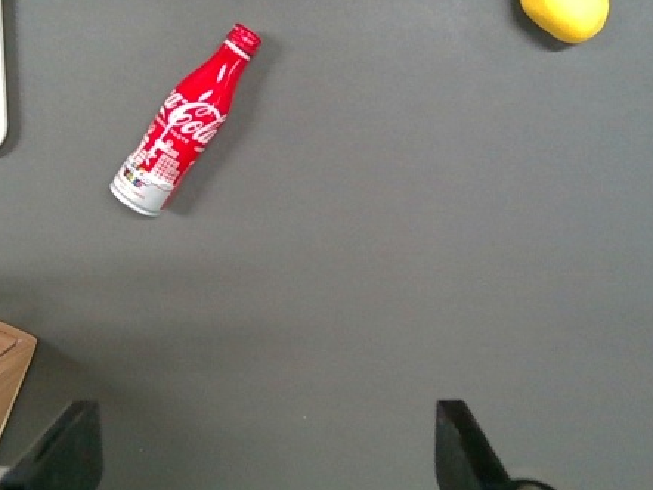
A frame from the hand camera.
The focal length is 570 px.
The scene depth at point x=136, y=216 is 545 mm.
The actual distance between point x=149, y=5 and point x=630, y=161 is close to 472 mm.
Measured from the camera, point x=77, y=359 is 575 mm away.
The distance between the lens and point x=182, y=107 is 481 mm.
The vector from point x=136, y=216 to point x=77, y=359 has a length of 164 mm.
The Euclidean distance from point x=430, y=199 to point x=182, y=107 measures 246 mm.
In this image, the depth of point x=630, y=161 is roughly 547 mm.
